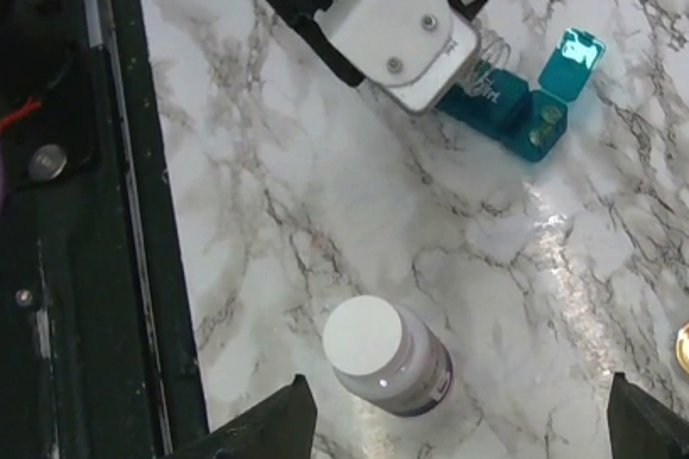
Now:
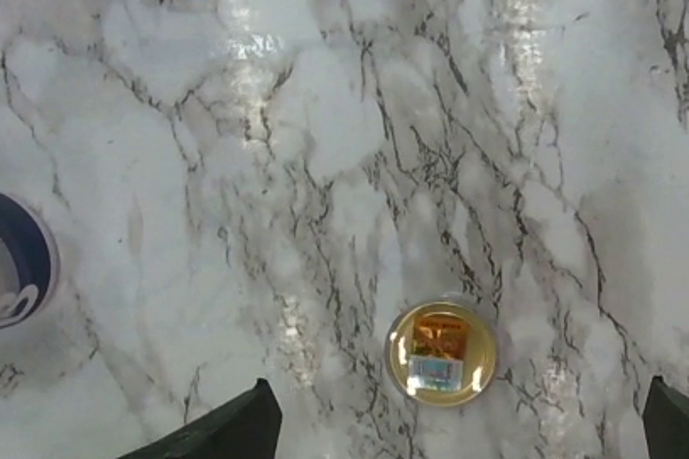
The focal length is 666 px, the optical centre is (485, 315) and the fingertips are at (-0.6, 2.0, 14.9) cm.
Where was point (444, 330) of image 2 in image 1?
out of view
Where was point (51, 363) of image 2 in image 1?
[452, 435]
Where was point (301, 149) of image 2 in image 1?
[587, 265]
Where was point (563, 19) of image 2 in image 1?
out of view
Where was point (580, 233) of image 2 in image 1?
out of view
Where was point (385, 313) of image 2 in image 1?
[663, 344]
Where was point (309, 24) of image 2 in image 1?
[577, 203]
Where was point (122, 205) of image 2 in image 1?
[487, 324]
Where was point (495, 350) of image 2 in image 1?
out of view
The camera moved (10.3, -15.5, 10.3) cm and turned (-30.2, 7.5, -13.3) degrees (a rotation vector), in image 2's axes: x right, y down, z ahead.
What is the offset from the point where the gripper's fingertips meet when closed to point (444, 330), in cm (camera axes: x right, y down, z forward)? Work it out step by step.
Match in image 1: out of view, so can't triangulate
Estimated depth ≈ 22.3 cm
Right of the camera = (x − centre x) × depth / focal length = (444 − 485) × 22.3 / 666 = -1.4 cm
Down from the camera = (y − centre y) × depth / focal length = (330 − 315) × 22.3 / 666 = 0.5 cm
Offset = (right, down, depth) − fingertips = (-1.4, 0.5, 22.3) − (-0.6, 2.0, 14.9) = (-0.8, -1.5, 7.4) cm
Between the fingers? no
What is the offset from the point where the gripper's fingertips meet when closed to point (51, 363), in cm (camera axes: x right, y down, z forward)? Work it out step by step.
Match in image 1: (452, 435)
Lens distortion: small
With the camera's turn undone = (452, 435) rotated by (30.2, -7.5, 13.3) degrees = (373, 52)
Disparity in x = 373 − 51 = 322 px
Pixels from centre = 373 − 485 = -112 px
Depth = (focal length × move right − pixels from centre × move ahead) / disparity = (666 × 10.3 − (-112) × 10.3) / 322 = (6859.8 − (-1153.6)) / 322 = 8013.4 / 322 = 24.9 cm
Right of the camera ≈ -16.5 cm
Down from the camera ≈ 1.8 cm
Offset = (right, down, depth) − fingertips = (-16.5, 1.8, 24.9) − (-0.6, 2.0, 14.9) = (-15.9, -0.2, 10.0) cm
Between the fingers? no
